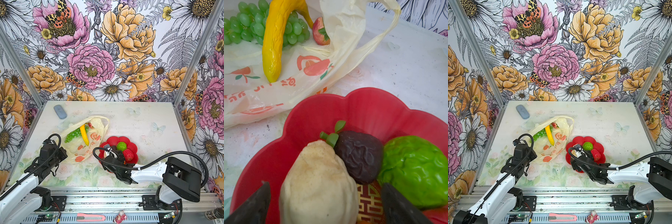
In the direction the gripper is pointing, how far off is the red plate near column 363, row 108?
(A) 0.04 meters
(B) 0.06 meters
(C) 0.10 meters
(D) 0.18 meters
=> C
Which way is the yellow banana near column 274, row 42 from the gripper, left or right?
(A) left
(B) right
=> A
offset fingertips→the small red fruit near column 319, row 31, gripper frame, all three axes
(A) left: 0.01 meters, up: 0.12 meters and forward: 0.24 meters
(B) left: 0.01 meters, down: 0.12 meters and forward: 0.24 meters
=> A
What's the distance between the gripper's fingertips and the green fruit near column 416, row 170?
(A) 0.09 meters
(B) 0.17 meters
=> A
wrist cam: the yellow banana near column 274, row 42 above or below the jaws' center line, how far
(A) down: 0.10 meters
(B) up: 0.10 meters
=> B
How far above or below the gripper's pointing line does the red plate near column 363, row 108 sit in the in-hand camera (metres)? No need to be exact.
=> up: 0.02 meters
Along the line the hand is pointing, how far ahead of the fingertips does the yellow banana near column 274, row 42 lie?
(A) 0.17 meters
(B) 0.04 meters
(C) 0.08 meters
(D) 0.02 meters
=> A
